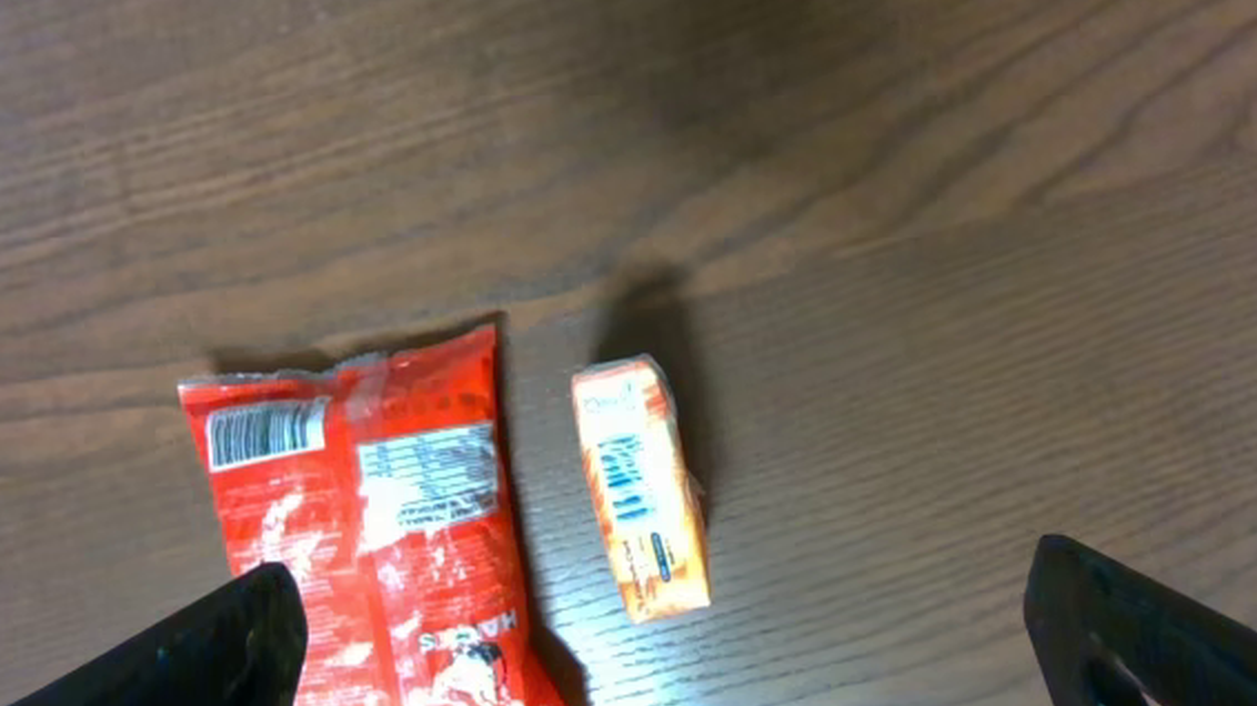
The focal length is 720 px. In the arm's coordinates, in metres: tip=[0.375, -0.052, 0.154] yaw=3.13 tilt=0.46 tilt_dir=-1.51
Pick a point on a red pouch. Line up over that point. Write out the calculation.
Red pouch: pixel (349, 454)
Going straight down, the gripper lands at: (661, 483)
Gap right in the picture: about -0.101 m
Gap up in the picture: about 0.006 m
Picture right, in the arm's axes = (cos(yaw), sin(yaw)) = (cos(3.13), sin(3.13)) = (-1.000, 0.012)
Picture up, in the arm's axes = (-sin(yaw), cos(yaw)) = (-0.012, -1.000)
Move = gap right * picture right + gap up * picture up = -0.101 * (-1.000, 0.012) + 0.006 * (-0.012, -1.000) = (0.101, -0.007) m
Target = tip + move = (0.375, -0.052) + (0.101, -0.007) = (0.476, -0.059) m
Distance to move = sqrt(0.101^2 + (-0.007)^2) = 0.101 m
Lined up already (within 0.02 m)? 0.101 >= 0.02, so no
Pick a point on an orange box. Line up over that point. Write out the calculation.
Orange box: pixel (625, 416)
Going straight down, the gripper lands at: (661, 483)
Gap right in the picture: about -0.011 m
Gap up in the picture: about 0.020 m
Picture right, in the arm's axes = (cos(yaw), sin(yaw)) = (cos(3.13), sin(3.13)) = (-1.000, 0.012)
Picture up, in the arm's axes = (-sin(yaw), cos(yaw)) = (-0.012, -1.000)
Move = gap right * picture right + gap up * picture up = -0.011 * (-1.000, 0.012) + 0.020 * (-0.012, -1.000) = (0.011, -0.020) m
Target = tip + move = (0.375, -0.052) + (0.011, -0.020) = (0.386, -0.072) m
Distance to move = sqrt(0.011^2 + (-0.020)^2) = 0.023 m
Lined up already (within 0.02 m)? 0.023 >= 0.02, so no
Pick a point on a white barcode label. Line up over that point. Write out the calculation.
White barcode label: pixel (260, 431)
Going straight down, the gripper lands at: (661, 483)
Gap right in the picture: about -0.132 m
Gap up in the picture: about 0.011 m
Picture right, in the arm's axes = (cos(yaw), sin(yaw)) = (cos(3.13), sin(3.13)) = (-1.000, 0.012)
Picture up, in the arm's axes = (-sin(yaw), cos(yaw)) = (-0.012, -1.000)
Move = gap right * picture right + gap up * picture up = -0.132 * (-1.000, 0.012) + 0.011 * (-0.012, -1.000) = (0.132, -0.013) m
Target = tip + move = (0.375, -0.052) + (0.132, -0.013) = (0.507, -0.065) m
Distance to move = sqrt(0.132^2 + (-0.013)^2) = 0.133 m
Lined up already (within 0.02 m)? 0.133 >= 0.02, so no
